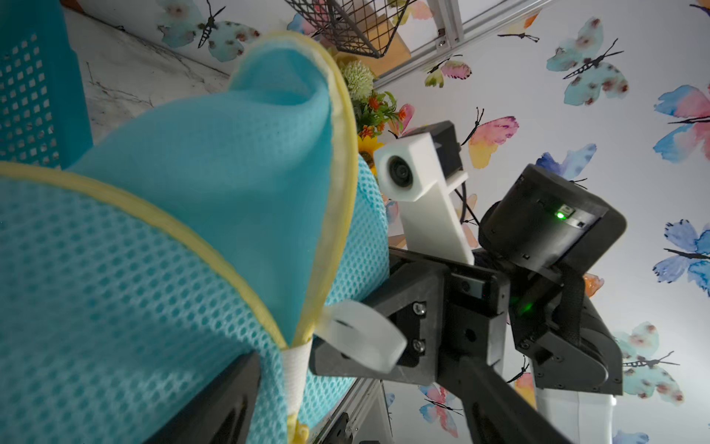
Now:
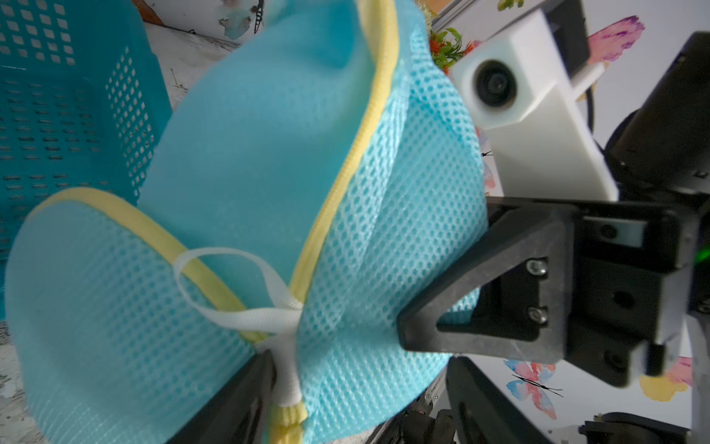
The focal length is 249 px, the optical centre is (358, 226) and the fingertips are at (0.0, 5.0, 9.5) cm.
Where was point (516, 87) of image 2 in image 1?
[413, 178]
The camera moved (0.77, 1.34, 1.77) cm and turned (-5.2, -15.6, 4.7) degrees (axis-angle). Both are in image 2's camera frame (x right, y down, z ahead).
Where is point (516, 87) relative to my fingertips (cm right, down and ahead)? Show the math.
In image 1: (413, 178)
Lens distortion: small, but non-square pixels can throw off triangulation
Depth ≈ 9.0 cm
Right of the camera ≈ 5.7 cm
Down from the camera ≈ -4.7 cm
Offset = (right, down, depth) - fingertips = (5.7, -4.7, 9.0) - (0.0, 5.0, 9.5) = (5.7, -9.7, -0.5) cm
Would closing now pinch that exact spot? no
